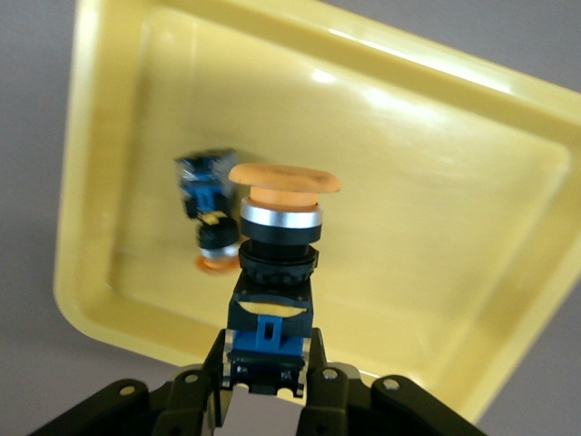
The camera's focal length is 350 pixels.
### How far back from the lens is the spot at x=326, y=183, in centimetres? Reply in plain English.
The spot at x=326, y=183 sits 11.3 centimetres from the camera.

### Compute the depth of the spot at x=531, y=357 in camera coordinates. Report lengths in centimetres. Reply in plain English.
Relative to the camera, the spot at x=531, y=357 sits at a depth of 27.2 centimetres.

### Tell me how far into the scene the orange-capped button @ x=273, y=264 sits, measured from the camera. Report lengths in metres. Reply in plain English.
The distance from the camera to the orange-capped button @ x=273, y=264 is 0.117 metres.

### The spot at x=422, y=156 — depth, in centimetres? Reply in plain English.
The estimated depth of the spot at x=422, y=156 from the camera is 22.9 centimetres.

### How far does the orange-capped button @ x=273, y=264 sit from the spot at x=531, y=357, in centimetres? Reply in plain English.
The real-world distance between the spot at x=531, y=357 and the orange-capped button @ x=273, y=264 is approximately 26.5 centimetres.

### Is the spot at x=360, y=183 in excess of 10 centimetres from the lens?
yep

